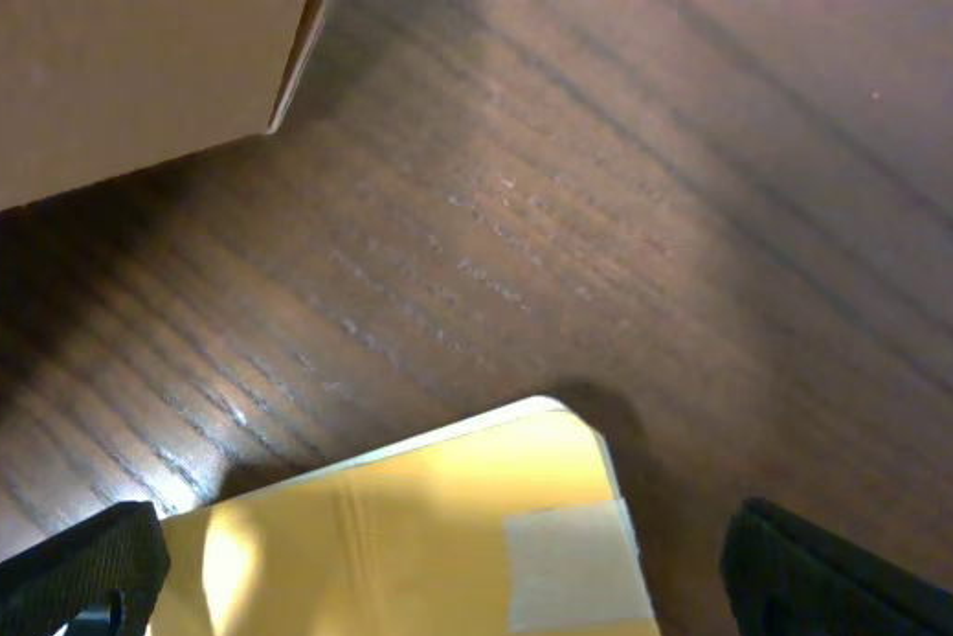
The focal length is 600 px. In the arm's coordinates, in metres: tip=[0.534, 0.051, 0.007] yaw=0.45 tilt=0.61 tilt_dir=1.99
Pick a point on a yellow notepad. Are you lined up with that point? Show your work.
Yellow notepad: at (445, 550)
Where the gripper would land if lowered vertically: (435, 540)
Error right in the picture ≈ 0.001 m
Error up in the picture ≈ -0.002 m
Picture right, in the arm's axes = (cos(yaw), sin(yaw)) = (cos(0.45), sin(0.45)) = (0.900, 0.435)
Picture up, in the arm's axes = (-sin(yaw), cos(yaw)) = (-0.435, 0.900)
Move = error right · picture right + error up · picture up = 0.001 · (0.900, 0.435) + (-0.002) · (-0.435, 0.900) = (0.002, -0.001) m
New position = tip + move = (0.534, 0.051) + (0.002, -0.001) = (0.536, 0.050) m
Length of the move = √(0.002² + (-0.001)²) = 0.002 m
Lined up (within 0.02 m)? 0.002 < 0.02, so yes
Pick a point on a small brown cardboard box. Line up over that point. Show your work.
Small brown cardboard box: at (32, 98)
Where the gripper would land if lowered vertically: (435, 540)
Error right in the picture ≈ -0.049 m
Error up in the picture ≈ 0.056 m
Picture right, in the arm's axes = (cos(yaw), sin(yaw)) = (cos(0.45), sin(0.45)) = (0.900, 0.435)
Picture up, in the arm's axes = (-sin(yaw), cos(yaw)) = (-0.435, 0.900)
Move = error right · picture right + error up · picture up = -0.049 · (0.900, 0.435) + 0.056 · (-0.435, 0.900) = (-0.068, 0.029) m
New position = tip + move = (0.534, 0.051) + (-0.068, 0.029) = (0.466, 0.080) m
Length of the move = √((-0.068)² + 0.029²) = 0.074 m
Lined up to begin with (within 0.02 m)? 0.074 ≥ 0.02, so no
